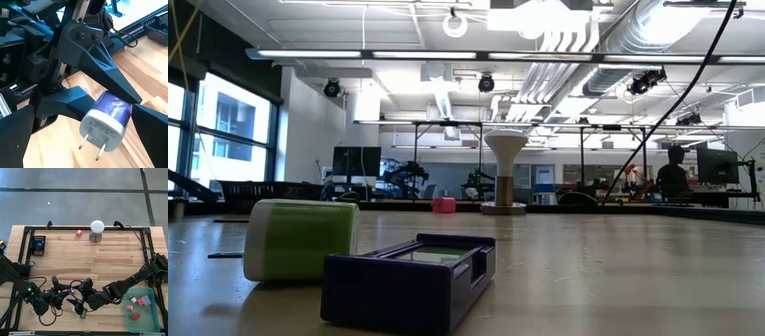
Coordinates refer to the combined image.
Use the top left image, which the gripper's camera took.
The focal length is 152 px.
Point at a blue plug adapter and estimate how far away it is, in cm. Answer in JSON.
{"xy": [106, 118], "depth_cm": 10.2}
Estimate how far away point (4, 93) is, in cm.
45.7
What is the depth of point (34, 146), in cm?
38.2
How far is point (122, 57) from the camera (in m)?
0.48
